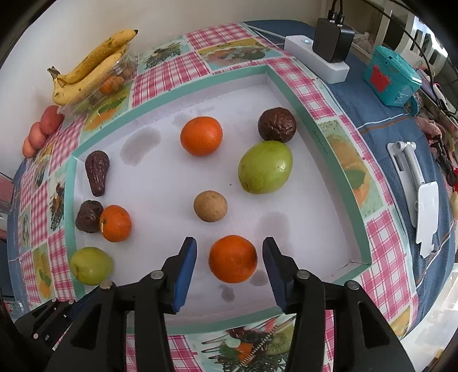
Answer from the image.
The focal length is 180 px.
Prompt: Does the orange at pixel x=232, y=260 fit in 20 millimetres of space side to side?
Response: no

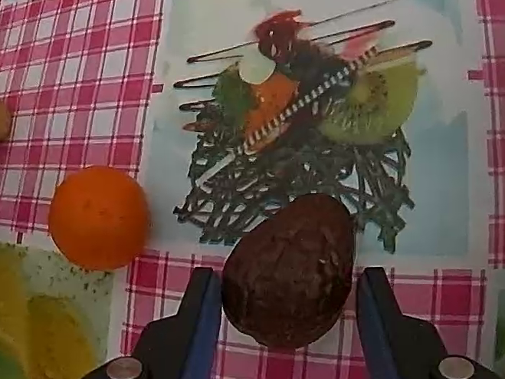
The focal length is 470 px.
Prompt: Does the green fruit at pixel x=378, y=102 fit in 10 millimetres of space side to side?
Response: no

